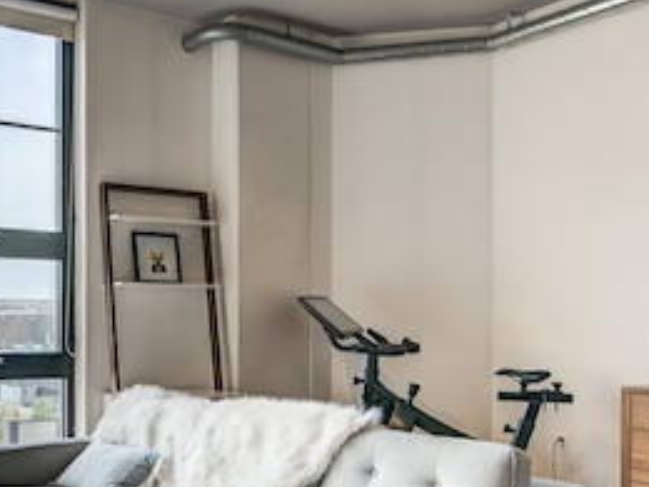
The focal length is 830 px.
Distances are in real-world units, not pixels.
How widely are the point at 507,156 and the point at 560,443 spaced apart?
162 centimetres

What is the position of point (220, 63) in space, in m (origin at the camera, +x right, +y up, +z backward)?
(-0.62, 1.03, -4.88)

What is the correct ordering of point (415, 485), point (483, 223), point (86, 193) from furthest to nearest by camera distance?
point (483, 223) → point (86, 193) → point (415, 485)

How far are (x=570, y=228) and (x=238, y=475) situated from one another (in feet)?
8.72

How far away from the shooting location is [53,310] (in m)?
4.36

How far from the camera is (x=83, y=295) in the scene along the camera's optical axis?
427 centimetres

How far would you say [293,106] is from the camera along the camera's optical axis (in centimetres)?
506

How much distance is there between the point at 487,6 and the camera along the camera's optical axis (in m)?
5.01

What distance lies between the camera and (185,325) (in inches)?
184

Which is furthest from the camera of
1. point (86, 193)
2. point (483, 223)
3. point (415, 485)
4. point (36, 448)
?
point (483, 223)

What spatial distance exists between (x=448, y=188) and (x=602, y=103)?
89cm

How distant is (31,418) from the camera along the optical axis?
419 centimetres

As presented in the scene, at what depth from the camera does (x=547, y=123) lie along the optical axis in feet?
16.2

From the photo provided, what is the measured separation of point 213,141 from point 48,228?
1.12 m

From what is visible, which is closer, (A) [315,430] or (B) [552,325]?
(A) [315,430]

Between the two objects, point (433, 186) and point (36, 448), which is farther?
point (433, 186)

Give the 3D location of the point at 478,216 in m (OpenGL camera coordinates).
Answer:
(0.84, 0.14, -5.13)

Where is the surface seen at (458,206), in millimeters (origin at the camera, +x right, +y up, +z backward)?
(732, 198, -5129)

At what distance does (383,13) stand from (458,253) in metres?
1.43

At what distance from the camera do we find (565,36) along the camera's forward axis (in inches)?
193

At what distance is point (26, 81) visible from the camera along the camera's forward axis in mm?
4407

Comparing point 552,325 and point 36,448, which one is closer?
point 36,448

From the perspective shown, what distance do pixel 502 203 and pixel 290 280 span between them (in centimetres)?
127
